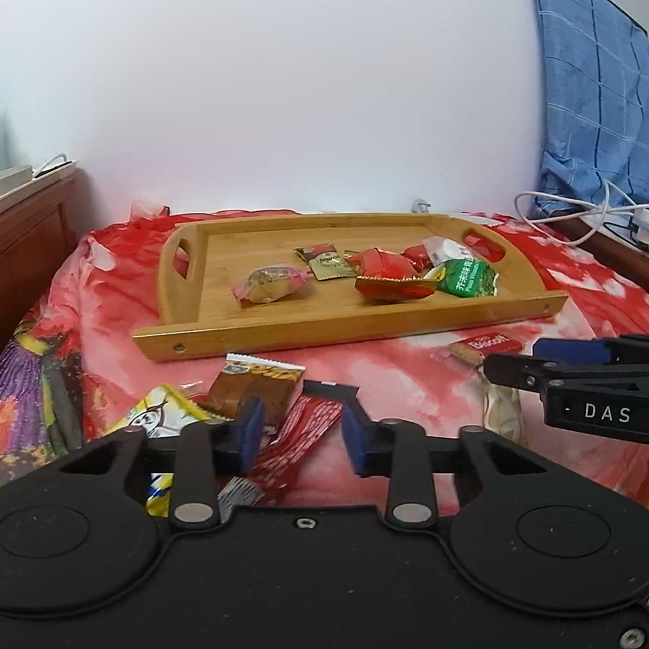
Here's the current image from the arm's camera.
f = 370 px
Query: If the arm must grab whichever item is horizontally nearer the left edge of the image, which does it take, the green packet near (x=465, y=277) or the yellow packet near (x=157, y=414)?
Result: The yellow packet.
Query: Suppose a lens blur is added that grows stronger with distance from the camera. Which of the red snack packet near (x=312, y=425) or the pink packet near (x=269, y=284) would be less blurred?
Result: The red snack packet.
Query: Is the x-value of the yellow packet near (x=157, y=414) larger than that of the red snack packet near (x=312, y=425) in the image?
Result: No.
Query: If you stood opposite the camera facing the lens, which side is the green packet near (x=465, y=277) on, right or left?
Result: Left.
